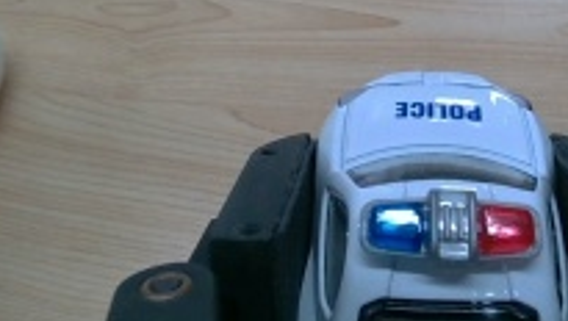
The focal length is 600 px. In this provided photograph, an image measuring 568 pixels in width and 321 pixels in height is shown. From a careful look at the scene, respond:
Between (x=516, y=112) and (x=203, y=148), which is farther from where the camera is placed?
(x=203, y=148)

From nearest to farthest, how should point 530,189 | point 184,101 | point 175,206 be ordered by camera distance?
point 530,189 → point 175,206 → point 184,101

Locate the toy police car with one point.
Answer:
(433, 275)

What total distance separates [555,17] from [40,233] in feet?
0.681

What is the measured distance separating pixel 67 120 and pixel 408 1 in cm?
14.3

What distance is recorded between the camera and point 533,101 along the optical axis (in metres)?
0.209

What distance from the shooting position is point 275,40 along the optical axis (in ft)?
0.816

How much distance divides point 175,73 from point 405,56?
92 millimetres

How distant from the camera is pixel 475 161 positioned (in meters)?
0.074

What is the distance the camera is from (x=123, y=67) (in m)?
0.257

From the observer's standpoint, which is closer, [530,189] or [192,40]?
[530,189]

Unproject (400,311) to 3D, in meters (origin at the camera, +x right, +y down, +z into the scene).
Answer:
(0.012, 0.016, 0.062)

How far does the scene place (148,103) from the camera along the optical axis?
244 millimetres

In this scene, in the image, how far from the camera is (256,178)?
8.5 cm

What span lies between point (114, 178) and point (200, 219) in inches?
1.53

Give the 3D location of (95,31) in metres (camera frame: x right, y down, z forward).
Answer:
(-0.079, -0.055, 0.272)

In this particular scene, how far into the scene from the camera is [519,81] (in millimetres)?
214

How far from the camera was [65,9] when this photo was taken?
0.283 metres
